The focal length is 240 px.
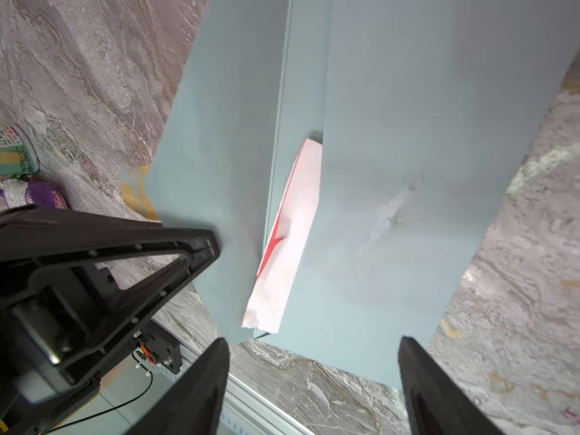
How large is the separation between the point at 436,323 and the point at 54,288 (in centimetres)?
19.4

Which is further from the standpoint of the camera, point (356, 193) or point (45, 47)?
point (45, 47)

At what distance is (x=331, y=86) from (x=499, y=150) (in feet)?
0.27

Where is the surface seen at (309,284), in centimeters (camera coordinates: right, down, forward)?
(1.4, 4.2, 16.8)

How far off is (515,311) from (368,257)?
0.08 metres

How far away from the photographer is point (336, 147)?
13.2 centimetres

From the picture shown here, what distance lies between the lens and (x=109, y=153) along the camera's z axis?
0.27 metres

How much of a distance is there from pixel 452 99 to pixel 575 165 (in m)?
0.06

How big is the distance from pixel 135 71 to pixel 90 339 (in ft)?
0.59

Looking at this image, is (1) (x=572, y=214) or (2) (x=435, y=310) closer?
(1) (x=572, y=214)

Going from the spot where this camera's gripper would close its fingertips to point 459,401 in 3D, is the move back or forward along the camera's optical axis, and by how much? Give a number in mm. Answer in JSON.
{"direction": "back", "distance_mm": 34}

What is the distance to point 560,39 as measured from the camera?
0.263 ft

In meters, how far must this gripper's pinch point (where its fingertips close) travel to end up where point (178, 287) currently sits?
0.07

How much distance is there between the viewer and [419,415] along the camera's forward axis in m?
0.08

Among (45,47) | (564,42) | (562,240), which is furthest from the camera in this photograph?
(45,47)

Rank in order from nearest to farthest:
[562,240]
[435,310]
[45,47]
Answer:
[562,240] < [435,310] < [45,47]

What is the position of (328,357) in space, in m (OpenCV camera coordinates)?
(0.031, 0.103, 0.191)

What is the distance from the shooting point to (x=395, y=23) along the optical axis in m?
0.10

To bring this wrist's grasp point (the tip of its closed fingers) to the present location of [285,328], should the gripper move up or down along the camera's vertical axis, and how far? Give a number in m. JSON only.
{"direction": "down", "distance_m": 0.030}

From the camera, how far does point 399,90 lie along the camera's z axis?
112mm

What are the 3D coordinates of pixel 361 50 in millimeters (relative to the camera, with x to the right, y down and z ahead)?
(35, -75, 113)

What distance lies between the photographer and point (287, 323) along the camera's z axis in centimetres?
18.6

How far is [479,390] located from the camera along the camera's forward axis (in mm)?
150

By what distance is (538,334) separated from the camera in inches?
4.72

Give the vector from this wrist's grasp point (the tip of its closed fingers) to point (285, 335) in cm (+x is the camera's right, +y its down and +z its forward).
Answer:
(-1.2, 3.6, 9.7)

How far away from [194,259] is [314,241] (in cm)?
6.9

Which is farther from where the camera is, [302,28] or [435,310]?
[435,310]
